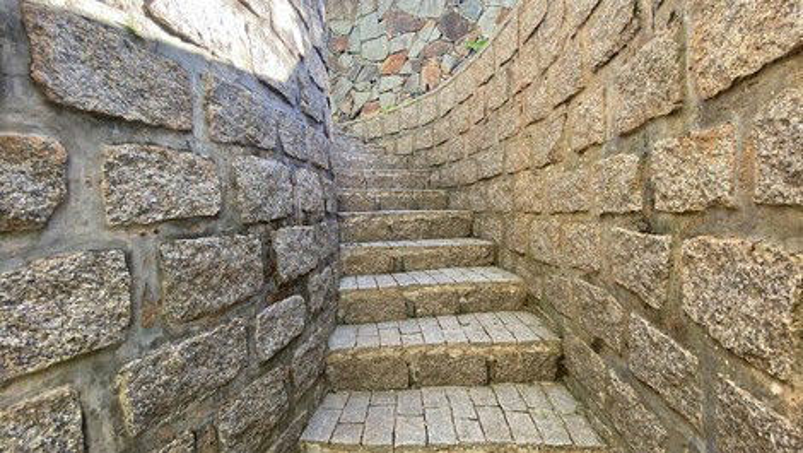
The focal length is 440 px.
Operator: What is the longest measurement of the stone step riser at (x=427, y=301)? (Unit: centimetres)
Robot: 101.2cm
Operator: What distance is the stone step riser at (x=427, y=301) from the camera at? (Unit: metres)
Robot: 2.373m
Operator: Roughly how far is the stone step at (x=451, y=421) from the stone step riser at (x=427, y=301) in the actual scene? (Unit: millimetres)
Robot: 701mm
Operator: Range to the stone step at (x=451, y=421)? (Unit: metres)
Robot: 1.794m
